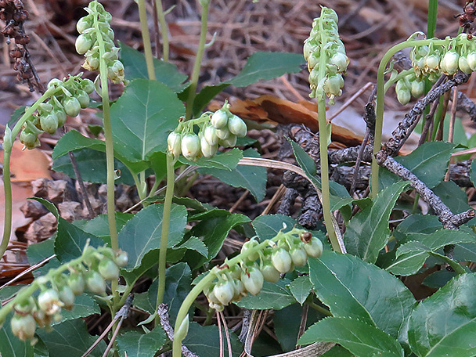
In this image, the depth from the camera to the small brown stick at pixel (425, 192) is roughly 14 inches.
